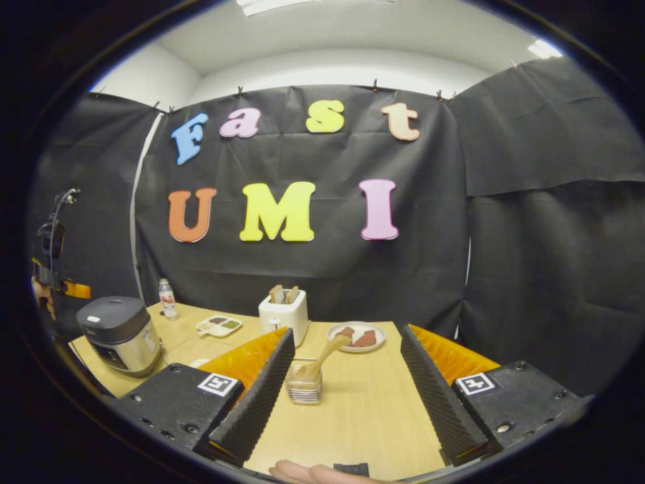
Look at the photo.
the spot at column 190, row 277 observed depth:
944 millimetres
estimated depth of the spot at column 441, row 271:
888 millimetres
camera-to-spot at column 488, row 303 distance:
693 millimetres
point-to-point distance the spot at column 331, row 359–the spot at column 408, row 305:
520 millimetres
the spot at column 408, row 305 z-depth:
903 millimetres
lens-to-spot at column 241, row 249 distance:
960 millimetres
